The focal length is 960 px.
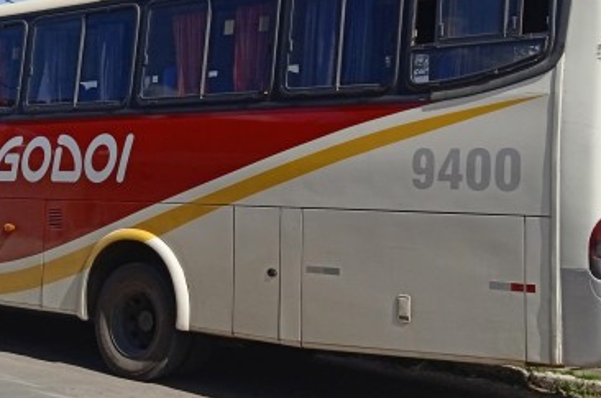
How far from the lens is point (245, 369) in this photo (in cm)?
890

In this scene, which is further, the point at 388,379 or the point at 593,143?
the point at 388,379

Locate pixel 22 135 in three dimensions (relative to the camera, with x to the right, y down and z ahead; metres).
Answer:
(-2.69, -0.61, 9.09)

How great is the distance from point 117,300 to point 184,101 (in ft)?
6.05

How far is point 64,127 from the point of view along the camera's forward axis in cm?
874

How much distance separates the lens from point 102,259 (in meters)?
8.43

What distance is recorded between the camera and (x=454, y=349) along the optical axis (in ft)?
20.9

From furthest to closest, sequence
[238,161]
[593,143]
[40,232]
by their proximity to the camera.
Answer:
1. [40,232]
2. [238,161]
3. [593,143]

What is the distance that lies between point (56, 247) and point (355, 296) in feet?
10.7

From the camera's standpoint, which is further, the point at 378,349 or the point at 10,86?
the point at 10,86

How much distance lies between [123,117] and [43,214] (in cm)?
134

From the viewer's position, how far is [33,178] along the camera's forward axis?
896cm

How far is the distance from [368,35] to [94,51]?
294cm

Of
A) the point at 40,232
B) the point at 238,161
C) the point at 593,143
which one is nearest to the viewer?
the point at 593,143

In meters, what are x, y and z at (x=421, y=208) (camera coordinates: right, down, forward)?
(0.81, 0.06, 6.54)

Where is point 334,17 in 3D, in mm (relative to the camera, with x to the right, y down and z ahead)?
(253, -1363, 7183)

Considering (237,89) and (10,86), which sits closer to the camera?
(237,89)

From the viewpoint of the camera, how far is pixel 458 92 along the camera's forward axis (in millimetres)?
6412

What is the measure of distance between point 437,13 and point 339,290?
205 centimetres

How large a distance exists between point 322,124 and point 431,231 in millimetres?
1164

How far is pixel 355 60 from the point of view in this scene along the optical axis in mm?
6983

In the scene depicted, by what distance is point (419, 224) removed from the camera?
6.55 meters

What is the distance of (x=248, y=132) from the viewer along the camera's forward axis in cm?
746
